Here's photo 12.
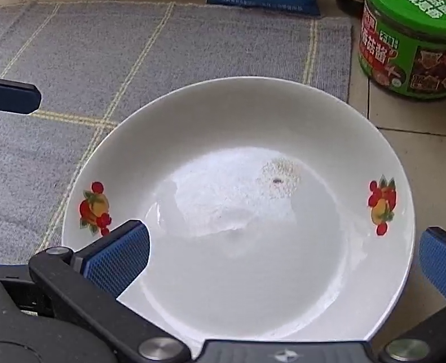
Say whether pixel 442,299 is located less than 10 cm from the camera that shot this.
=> No
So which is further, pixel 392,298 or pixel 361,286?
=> I'd go with pixel 361,286.
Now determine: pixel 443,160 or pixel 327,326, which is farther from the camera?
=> Looks like pixel 443,160.
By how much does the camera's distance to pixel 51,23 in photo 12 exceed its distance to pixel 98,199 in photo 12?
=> 17 cm more distance.
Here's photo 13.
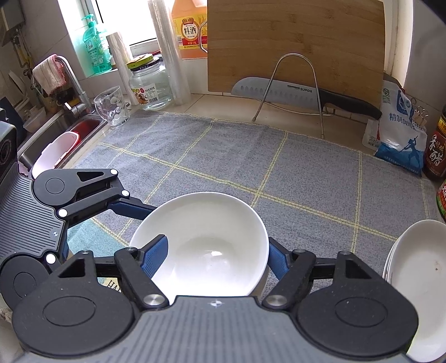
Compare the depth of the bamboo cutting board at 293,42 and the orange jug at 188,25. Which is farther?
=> That's the orange jug.
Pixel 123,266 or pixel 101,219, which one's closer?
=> Pixel 123,266, by the look of it.
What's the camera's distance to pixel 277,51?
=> It's 31 cm away.
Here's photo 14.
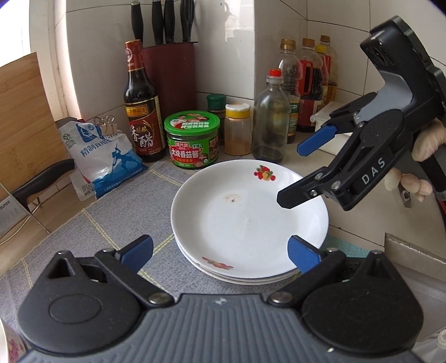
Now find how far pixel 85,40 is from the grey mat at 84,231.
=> Roughly 36 cm.
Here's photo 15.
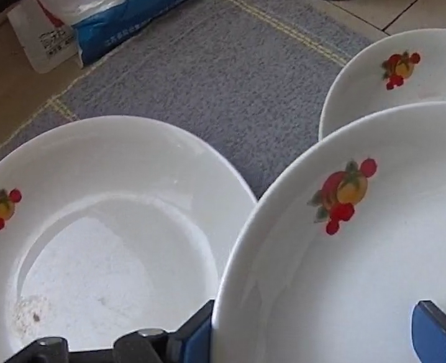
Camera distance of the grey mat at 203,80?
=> The grey mat at 203,80 sits about 29 cm away.
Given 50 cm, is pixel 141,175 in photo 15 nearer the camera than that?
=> Yes
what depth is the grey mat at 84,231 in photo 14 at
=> About 26 cm from the camera.
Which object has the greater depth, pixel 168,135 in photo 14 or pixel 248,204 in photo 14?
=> Pixel 168,135 in photo 14, by depth.
